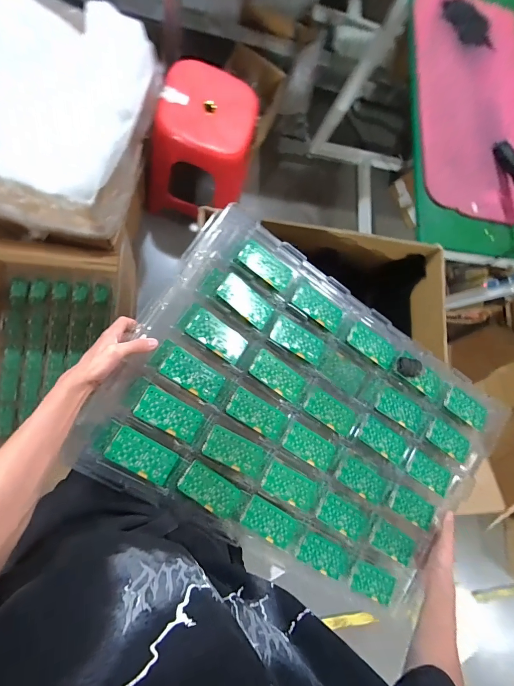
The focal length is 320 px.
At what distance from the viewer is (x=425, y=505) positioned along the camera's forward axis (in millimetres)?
593

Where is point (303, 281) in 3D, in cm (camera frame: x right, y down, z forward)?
(8.2, -10.7, 56.3)

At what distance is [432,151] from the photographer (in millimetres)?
923

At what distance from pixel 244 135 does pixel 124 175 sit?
1.398ft

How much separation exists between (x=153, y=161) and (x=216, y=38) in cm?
64.8

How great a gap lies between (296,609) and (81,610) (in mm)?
203

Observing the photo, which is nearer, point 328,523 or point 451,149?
point 328,523

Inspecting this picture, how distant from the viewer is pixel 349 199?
160.6 centimetres

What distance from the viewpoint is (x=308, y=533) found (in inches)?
21.34

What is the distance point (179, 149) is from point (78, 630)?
121.3cm

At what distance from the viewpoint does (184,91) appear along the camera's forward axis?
0.994m

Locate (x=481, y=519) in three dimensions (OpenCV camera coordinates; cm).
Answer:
(104.2, 82.0, 150.6)

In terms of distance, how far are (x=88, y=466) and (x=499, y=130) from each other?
4.002ft

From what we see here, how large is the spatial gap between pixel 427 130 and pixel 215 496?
1.091 metres

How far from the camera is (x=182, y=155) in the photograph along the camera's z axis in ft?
3.592

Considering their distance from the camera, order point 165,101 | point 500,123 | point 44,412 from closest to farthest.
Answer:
point 44,412
point 500,123
point 165,101

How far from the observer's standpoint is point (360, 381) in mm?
588

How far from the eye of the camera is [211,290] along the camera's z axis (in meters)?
0.519

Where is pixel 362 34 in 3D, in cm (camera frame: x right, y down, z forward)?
(52.4, -153.4, 161.4)

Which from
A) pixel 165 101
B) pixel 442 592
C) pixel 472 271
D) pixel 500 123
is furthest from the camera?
pixel 472 271

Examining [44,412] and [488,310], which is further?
[488,310]

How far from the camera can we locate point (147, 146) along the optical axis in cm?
105.5

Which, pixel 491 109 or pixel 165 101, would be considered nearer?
pixel 491 109
